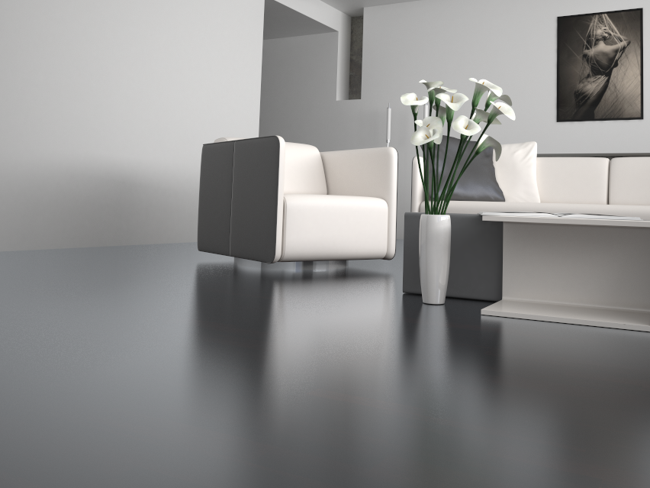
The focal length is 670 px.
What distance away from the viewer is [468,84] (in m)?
6.51

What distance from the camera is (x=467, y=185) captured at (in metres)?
4.25

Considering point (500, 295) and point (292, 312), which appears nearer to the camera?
point (292, 312)

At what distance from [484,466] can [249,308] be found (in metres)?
1.33

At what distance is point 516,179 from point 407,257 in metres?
2.04

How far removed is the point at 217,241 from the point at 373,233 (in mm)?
852

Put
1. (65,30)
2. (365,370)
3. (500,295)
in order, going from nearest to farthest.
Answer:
(365,370)
(500,295)
(65,30)

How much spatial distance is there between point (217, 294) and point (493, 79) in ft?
15.5

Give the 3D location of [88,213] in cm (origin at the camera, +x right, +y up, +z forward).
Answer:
(-158, 21, 457)

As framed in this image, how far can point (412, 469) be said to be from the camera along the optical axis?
0.91 metres

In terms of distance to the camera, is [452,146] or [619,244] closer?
[619,244]

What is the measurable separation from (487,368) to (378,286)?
4.67 feet

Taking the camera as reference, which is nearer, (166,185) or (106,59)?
(106,59)

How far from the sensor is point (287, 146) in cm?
397

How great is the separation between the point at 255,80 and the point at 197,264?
114 inches

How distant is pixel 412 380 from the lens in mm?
1352

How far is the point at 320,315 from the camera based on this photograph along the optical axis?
82.6 inches

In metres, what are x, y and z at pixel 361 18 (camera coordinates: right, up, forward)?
(0.41, 2.56, 7.41)

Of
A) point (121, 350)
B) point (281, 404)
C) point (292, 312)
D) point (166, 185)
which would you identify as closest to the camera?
point (281, 404)

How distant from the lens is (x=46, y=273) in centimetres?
302

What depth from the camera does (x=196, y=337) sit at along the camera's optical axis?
1719 mm

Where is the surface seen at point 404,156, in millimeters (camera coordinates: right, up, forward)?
(828, 899, 6905)

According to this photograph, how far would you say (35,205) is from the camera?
13.8 feet
